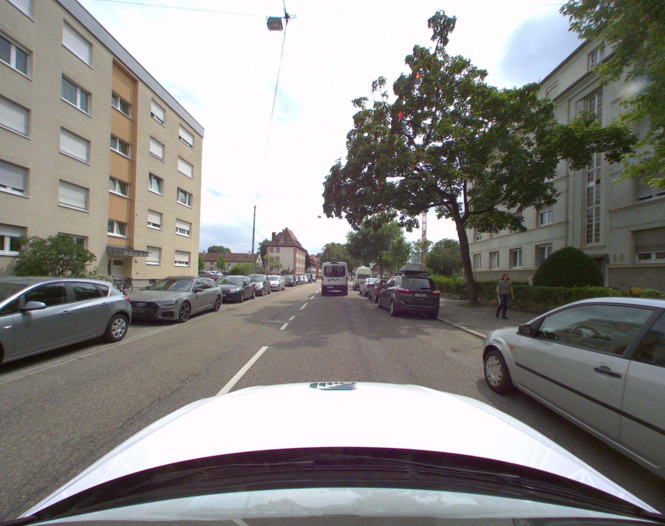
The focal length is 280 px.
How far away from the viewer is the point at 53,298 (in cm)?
616

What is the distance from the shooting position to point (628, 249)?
1511cm

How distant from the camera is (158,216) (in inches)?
897

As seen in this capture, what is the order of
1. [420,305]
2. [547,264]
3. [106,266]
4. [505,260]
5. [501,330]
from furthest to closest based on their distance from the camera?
[505,260]
[106,266]
[547,264]
[420,305]
[501,330]

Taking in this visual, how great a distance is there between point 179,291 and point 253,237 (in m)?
28.5

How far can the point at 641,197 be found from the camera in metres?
15.2

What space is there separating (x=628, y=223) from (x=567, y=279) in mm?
6459

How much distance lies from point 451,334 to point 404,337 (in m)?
1.66

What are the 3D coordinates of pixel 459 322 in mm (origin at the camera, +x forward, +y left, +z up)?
(10012, -4477, -2062)

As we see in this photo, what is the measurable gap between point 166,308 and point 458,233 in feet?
47.6

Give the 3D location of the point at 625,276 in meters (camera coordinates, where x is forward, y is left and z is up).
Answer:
(15.20, -15.43, -0.71)

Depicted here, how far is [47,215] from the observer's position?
1429 cm

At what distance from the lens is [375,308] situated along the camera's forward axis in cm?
1337

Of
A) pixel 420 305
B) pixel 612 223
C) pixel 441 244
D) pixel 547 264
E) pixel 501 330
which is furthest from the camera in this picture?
pixel 441 244

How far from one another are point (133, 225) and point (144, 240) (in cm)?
141

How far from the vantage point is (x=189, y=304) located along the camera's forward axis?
9632 millimetres

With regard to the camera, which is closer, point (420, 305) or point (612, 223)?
point (420, 305)

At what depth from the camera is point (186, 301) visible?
9.57 m

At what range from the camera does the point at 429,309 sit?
1061 cm

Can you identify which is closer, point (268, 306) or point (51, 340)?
point (51, 340)

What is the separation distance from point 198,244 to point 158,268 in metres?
6.37

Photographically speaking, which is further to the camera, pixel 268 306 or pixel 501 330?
pixel 268 306

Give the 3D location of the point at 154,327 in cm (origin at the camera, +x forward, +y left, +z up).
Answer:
(822, 522, -188)
